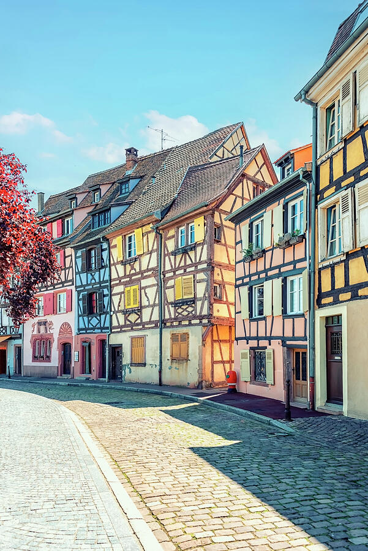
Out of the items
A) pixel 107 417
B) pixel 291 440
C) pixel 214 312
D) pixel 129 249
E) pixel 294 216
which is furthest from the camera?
pixel 129 249

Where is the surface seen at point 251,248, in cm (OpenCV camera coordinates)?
(257, -103, 1902)

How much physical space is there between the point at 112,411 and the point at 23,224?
26.5 ft

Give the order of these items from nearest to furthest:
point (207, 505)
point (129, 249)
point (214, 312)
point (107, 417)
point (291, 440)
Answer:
point (207, 505)
point (291, 440)
point (107, 417)
point (214, 312)
point (129, 249)

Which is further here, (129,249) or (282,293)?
(129,249)

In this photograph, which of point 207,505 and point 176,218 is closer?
point 207,505

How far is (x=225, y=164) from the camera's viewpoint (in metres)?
25.4

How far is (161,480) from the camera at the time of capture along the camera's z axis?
22.7ft

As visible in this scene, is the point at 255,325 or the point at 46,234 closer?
the point at 46,234

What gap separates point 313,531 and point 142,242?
72.9 ft

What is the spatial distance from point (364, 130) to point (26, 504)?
10.6 metres

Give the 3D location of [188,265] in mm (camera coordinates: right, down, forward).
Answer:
(224, -461, 22984)

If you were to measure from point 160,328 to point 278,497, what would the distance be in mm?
18587

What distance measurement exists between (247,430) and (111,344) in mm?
18530

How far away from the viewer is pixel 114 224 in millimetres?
29453

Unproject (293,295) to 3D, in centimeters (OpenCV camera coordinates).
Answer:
(355, 64, 1630)

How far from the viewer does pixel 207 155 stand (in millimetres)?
27938

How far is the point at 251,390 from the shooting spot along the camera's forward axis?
60.6 ft

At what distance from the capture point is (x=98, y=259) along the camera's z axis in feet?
100

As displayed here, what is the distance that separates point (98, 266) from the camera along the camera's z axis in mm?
30594

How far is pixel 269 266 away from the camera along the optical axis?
58.1 ft

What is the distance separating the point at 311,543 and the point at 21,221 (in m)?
6.27

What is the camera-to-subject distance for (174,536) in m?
4.85
